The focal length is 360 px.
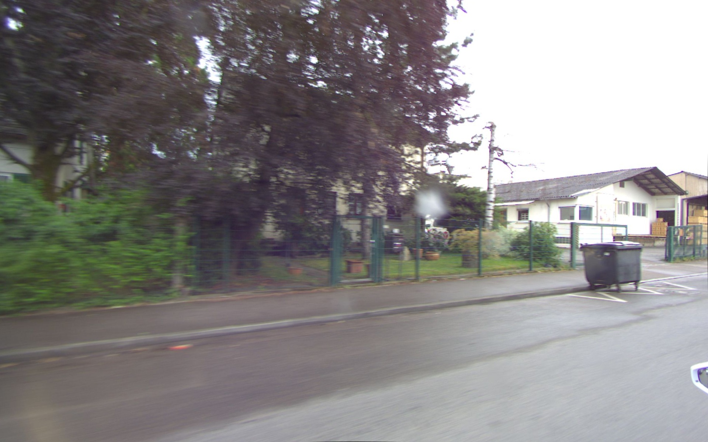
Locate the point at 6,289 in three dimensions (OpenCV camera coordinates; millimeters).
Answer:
(-5493, 993, 5698)

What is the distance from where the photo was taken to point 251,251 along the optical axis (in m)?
9.40

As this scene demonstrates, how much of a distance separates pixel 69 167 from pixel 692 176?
169 ft

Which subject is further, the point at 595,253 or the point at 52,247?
the point at 595,253

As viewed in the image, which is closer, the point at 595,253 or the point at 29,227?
the point at 29,227

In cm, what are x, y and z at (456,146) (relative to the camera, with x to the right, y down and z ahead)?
(443, -330, 1617)

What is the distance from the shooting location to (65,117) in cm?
1008

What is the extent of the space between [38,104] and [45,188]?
7.51 feet

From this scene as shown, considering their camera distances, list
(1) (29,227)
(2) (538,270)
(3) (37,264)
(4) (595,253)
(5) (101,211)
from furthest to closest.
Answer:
1. (2) (538,270)
2. (4) (595,253)
3. (5) (101,211)
4. (1) (29,227)
5. (3) (37,264)

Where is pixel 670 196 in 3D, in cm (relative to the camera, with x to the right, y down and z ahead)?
(3031, -251, 3502)

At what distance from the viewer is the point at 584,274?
10340 millimetres

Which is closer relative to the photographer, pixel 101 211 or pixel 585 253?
pixel 101 211

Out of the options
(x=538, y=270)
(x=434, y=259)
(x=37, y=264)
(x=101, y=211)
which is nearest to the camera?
(x=37, y=264)

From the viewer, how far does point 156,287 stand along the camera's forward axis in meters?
7.12

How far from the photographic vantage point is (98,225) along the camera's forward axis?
23.7ft

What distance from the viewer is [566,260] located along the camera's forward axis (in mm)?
13758

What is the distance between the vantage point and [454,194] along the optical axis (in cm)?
1691

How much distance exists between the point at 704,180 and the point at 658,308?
4117 centimetres

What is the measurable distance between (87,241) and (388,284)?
6223 millimetres

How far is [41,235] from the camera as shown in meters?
6.62

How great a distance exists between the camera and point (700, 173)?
39332mm

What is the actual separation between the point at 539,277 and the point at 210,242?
9.08 m

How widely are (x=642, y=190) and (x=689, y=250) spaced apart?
20.6 meters
